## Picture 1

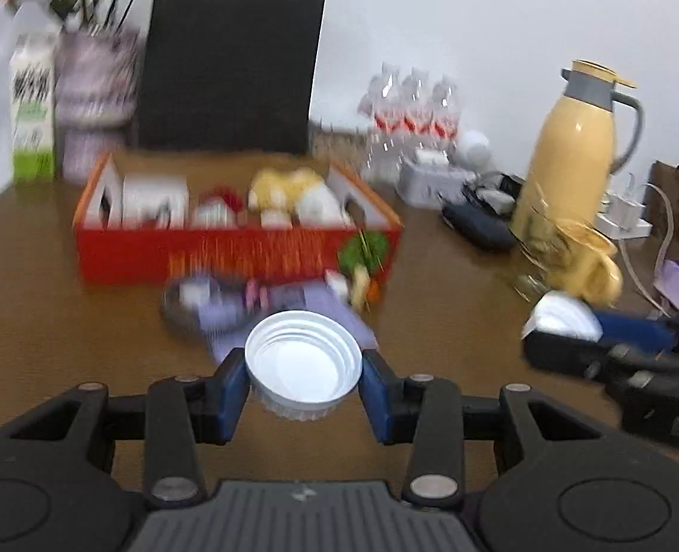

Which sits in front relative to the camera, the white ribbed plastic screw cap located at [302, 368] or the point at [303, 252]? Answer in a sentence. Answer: Comparing how far the white ribbed plastic screw cap located at [302, 368] and the point at [303, 252] are from the camera, the nearer is the white ribbed plastic screw cap located at [302, 368].
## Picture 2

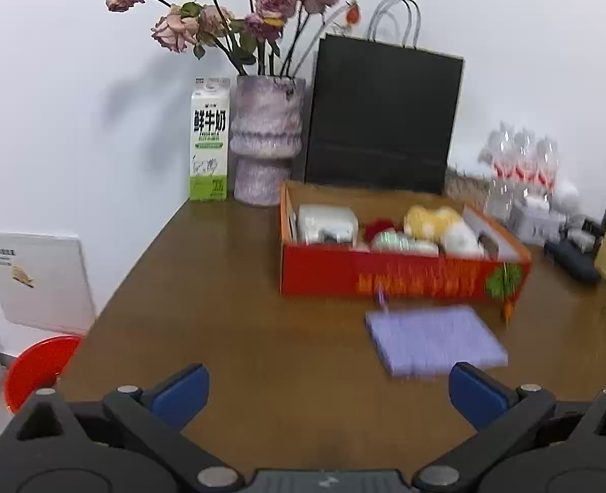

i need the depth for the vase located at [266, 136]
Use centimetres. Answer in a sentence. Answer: The distance from the camera to the vase located at [266, 136] comes out to 63.1 cm.
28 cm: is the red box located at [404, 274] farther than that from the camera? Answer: Yes
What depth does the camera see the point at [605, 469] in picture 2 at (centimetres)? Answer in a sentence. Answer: The point at [605, 469] in picture 2 lies at roughly 4.3 cm from the camera.
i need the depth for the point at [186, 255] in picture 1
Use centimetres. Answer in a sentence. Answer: From where the picture was taken, the point at [186, 255] in picture 1 is about 39.0 cm away.
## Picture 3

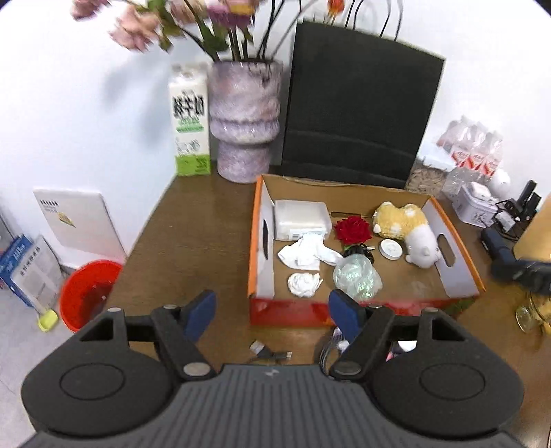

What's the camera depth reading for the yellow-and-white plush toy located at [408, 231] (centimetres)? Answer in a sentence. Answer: The z-distance from the camera to the yellow-and-white plush toy located at [408, 231] is 39.1 cm.
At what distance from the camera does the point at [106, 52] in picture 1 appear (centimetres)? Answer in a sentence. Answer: The estimated depth of the point at [106, 52] in picture 1 from the camera is 49.8 cm.
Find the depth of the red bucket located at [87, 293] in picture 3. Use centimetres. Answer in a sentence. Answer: The red bucket located at [87, 293] in picture 3 sits 85.2 cm from the camera.
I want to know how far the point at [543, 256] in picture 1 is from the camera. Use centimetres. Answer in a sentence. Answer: Seen from the camera, the point at [543, 256] in picture 1 lies at a depth of 51.6 cm.
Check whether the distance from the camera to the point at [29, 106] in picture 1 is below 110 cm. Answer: Yes
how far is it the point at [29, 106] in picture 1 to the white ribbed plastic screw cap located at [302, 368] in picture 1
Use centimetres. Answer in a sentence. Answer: A string stretched from the point at [29, 106] in picture 1 to the white ribbed plastic screw cap located at [302, 368] in picture 1 would measure 65.0 cm.
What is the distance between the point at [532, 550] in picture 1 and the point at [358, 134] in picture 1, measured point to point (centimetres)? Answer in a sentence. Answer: The 3D distance between the point at [532, 550] in picture 1 and the point at [358, 134] in picture 1 comes to 68.4 cm.
